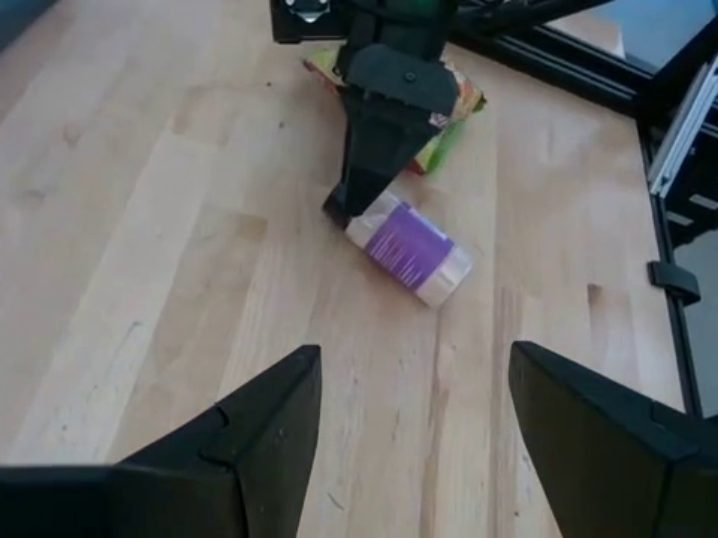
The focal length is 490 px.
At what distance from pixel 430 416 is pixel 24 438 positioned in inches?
9.36

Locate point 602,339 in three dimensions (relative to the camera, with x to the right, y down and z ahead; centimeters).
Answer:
(20.6, 6.0, 40.5)

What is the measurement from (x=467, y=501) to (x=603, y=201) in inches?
13.04

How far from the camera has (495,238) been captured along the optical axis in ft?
1.37

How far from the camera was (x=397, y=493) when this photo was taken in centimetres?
30.0

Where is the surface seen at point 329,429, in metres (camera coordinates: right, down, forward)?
(-0.018, 0.102, 0.306)

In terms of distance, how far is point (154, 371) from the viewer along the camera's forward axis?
290mm

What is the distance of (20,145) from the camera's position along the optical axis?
0.33 metres

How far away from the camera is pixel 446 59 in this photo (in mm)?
505

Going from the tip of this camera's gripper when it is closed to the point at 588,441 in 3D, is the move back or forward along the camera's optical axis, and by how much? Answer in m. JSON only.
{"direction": "back", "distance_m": 0.035}

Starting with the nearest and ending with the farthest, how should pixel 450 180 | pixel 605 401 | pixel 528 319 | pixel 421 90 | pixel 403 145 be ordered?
pixel 605 401
pixel 421 90
pixel 403 145
pixel 528 319
pixel 450 180

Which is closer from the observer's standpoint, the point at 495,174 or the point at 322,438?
the point at 322,438

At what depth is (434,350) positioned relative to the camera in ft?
1.16

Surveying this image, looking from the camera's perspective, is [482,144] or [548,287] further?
[482,144]

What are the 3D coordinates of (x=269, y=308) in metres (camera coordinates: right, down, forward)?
(-0.060, 0.027, 0.329)

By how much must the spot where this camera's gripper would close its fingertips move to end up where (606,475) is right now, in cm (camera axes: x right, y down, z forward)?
(2.4, 1.0, -3.9)

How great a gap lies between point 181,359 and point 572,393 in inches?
10.43

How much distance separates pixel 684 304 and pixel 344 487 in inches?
15.06

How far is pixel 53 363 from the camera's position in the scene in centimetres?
27.6

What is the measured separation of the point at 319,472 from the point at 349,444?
1.00 inches

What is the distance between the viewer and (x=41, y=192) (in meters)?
0.32

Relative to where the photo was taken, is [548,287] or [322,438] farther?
[548,287]

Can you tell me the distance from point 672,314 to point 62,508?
515 millimetres

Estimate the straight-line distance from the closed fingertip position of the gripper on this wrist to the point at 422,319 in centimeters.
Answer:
25.5

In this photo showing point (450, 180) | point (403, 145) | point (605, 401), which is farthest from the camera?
point (450, 180)

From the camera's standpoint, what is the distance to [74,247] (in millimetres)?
308

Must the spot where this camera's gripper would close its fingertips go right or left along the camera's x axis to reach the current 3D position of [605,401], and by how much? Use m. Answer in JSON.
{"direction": "right", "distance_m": 0.026}
